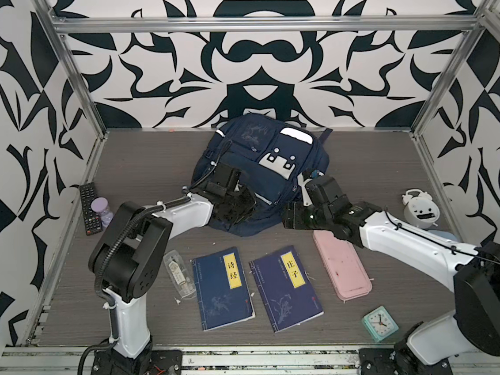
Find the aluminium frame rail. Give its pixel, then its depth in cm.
(25, 368), 76.8 cm
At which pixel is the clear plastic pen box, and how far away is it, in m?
(184, 283), 0.866 m
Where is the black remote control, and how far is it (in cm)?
(88, 191), 104.0 cm
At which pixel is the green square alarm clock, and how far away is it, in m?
(379, 322), 0.804 m
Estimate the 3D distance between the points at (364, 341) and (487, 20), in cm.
90.0
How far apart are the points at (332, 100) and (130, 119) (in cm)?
74.4
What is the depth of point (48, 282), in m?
0.933
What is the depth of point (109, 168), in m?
1.192
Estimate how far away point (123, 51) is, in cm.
103.9
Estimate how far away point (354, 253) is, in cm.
90.9
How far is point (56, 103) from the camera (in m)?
1.011
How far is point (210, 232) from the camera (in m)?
0.968
